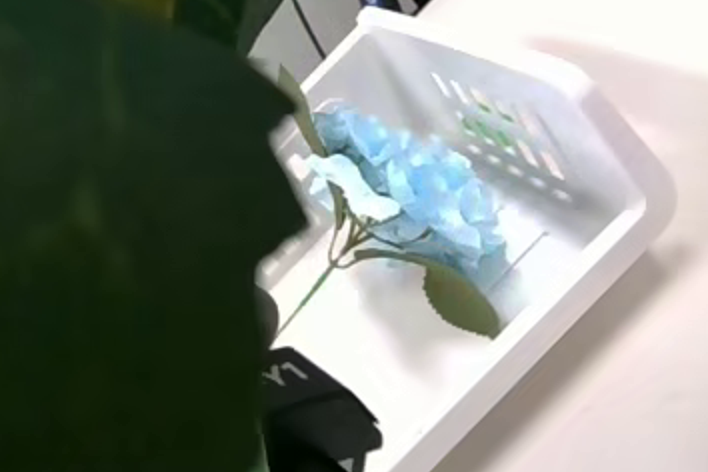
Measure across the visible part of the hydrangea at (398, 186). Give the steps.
True span ≈ 12.0 cm
Edges: (311, 156), (496, 221)
Apparent span = sqrt((496 - 311)^2 + (221 - 156)^2) = 196 px
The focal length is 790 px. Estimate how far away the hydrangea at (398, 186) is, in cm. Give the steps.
Depth = focal length * true span / apparent span = 790 * 12.0 / 196 = 48.4 cm
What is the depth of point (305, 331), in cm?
60.1
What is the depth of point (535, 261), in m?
0.496
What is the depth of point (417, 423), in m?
0.435
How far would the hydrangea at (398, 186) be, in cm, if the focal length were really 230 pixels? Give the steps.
Depth = focal length * true span / apparent span = 230 * 12.0 / 196 = 14.1 cm
